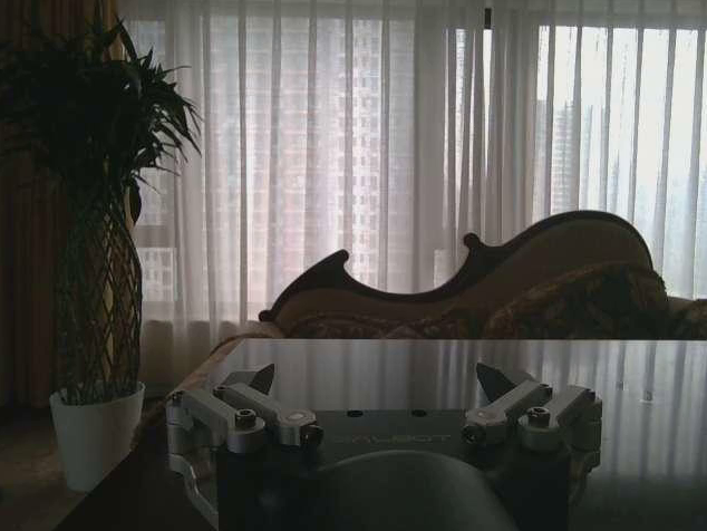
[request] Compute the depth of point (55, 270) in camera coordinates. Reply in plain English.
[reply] Somewhere near 2.11 meters.
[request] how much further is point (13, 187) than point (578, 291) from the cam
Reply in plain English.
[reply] 0.56 meters farther.
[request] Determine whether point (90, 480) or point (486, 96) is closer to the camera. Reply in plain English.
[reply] It's point (90, 480).
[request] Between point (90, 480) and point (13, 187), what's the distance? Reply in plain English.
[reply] approx 1.49 meters
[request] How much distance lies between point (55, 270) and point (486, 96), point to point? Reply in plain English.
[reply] Around 2.40 meters.
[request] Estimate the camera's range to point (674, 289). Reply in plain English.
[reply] Maybe 2.45 meters.
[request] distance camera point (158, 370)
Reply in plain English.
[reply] The depth is 2.41 meters.
